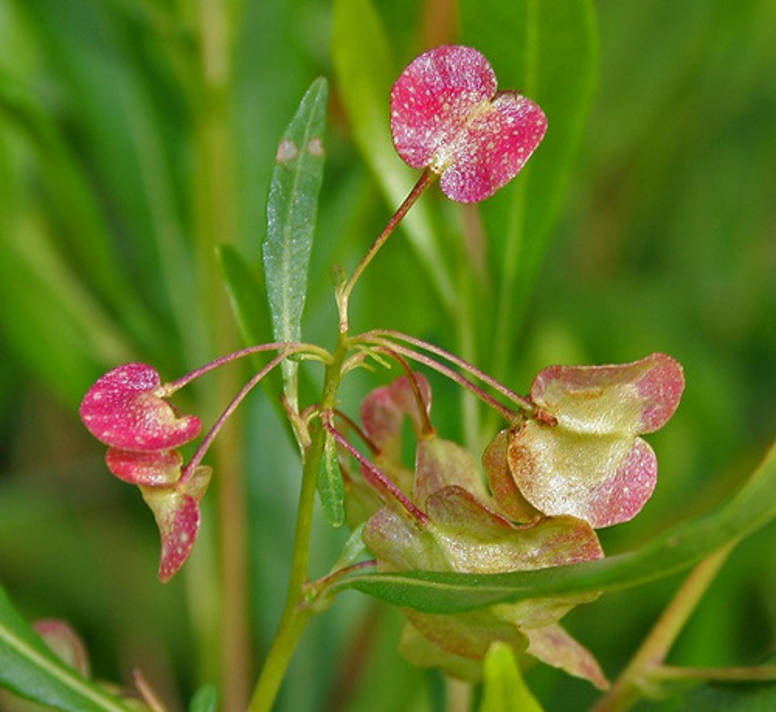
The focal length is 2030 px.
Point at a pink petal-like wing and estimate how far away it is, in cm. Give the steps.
Pixel: (612, 394)
Endpoints: (531, 397), (683, 388)
Size in the image = √((683 − 531)² + (397 − 388)²) = 152 px
Actual size ≈ 1.3 cm
Distance from the camera = focal length × actual size ÷ size in the image = 2030 × 1.3 ÷ 152 = 17.4 cm
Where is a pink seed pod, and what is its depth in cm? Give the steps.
Pixel: (463, 123)
Endpoints: (407, 67), (514, 176)
Size in the image = √((514 − 407)² + (176 − 67)²) = 153 px
Actual size ≈ 1.3 cm
Distance from the camera = focal length × actual size ÷ size in the image = 2030 × 1.3 ÷ 153 = 17.2 cm
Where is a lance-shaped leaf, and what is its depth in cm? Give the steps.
Pixel: (295, 221)
Endpoints: (289, 400), (320, 78)
Size in the image = √((320 − 289)² + (400 − 78)²) = 323 px
Actual size ≈ 3.0 cm
Distance from the camera = focal length × actual size ÷ size in the image = 2030 × 3.0 ÷ 323 = 18.9 cm
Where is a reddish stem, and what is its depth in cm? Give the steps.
Pixel: (455, 362)
Endpoints: (374, 329), (534, 405)
Size in the image = √((534 − 374)² + (405 − 329)²) = 177 px
Actual size ≈ 1.5 cm
Distance from the camera = focal length × actual size ÷ size in the image = 2030 × 1.5 ÷ 177 = 17.2 cm
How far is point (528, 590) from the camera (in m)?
0.165
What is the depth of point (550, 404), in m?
0.176
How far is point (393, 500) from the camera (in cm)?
17.7
